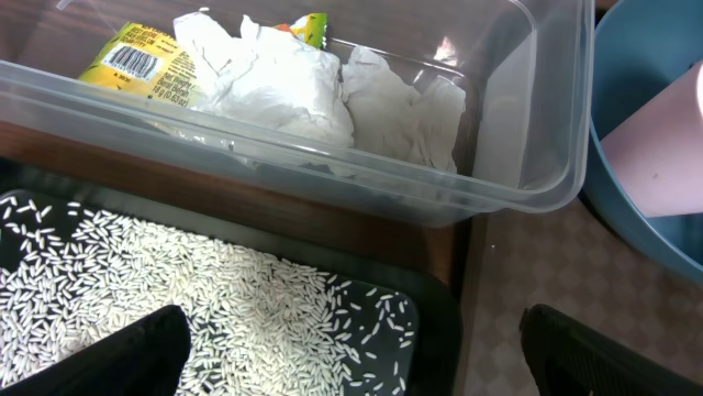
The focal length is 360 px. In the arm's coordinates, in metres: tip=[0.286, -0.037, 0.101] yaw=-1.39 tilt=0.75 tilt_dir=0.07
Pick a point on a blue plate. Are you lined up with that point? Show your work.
Blue plate: pixel (650, 29)
Spot straight below the gripper: (331, 314)
Offset right in the image ~ 0.215 m
Offset up in the image ~ 0.190 m
Image right, in the arm's axes = (cos(yaw), sin(yaw)) = (cos(-1.39), sin(-1.39)) = (0.180, -0.984)
Image up, in the arm's axes = (-sin(yaw), cos(yaw)) = (0.984, 0.180)
Move = offset right * image right + offset up * image up = 0.215 * (0.180, -0.984) + 0.190 * (0.984, 0.180) = (0.226, -0.177) m
Goal = tip + move = (0.286, -0.037) + (0.226, -0.177) = (0.512, -0.214) m
Length of the move = sqrt(0.226**2 + (-0.177)**2) = 0.287 m
Lined up (within 0.02 m)? 0.287 >= 0.02, so no
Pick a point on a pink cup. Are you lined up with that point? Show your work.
Pink cup: pixel (653, 146)
Spot straight below the gripper: (331, 314)
Offset right in the image ~ 0.155 m
Offset up in the image ~ 0.081 m
Image right, in the arm's axes = (cos(yaw), sin(yaw)) = (cos(-1.39), sin(-1.39)) = (0.180, -0.984)
Image up, in the arm's axes = (-sin(yaw), cos(yaw)) = (0.984, 0.180)
Move = offset right * image right + offset up * image up = 0.155 * (0.180, -0.984) + 0.081 * (0.984, 0.180) = (0.108, -0.138) m
Goal = tip + move = (0.286, -0.037) + (0.108, -0.138) = (0.394, -0.175) m
Length of the move = sqrt(0.108**2 + (-0.138)**2) = 0.175 m
Lined up (within 0.02 m)? 0.175 >= 0.02, so no
